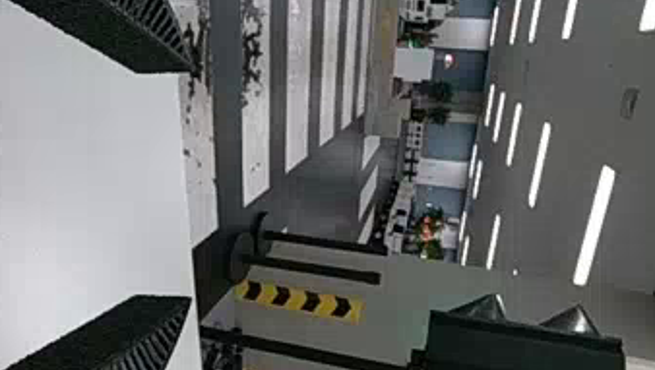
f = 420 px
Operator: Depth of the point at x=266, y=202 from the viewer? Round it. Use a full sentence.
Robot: The estimated depth of the point at x=266, y=202 from the camera is 302 centimetres.
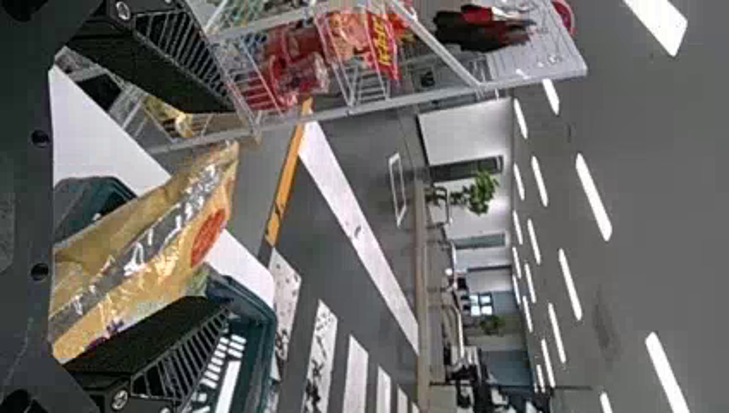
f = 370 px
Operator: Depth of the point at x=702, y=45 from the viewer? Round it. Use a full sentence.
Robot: The estimated depth of the point at x=702, y=45 from the camera is 250 centimetres.
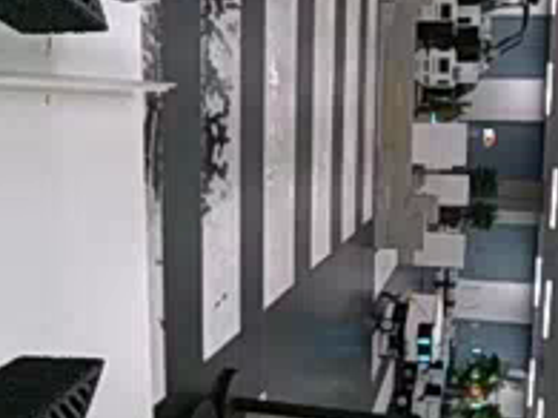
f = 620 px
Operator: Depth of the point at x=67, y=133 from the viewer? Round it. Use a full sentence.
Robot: The estimated depth of the point at x=67, y=133 from the camera is 52 centimetres.
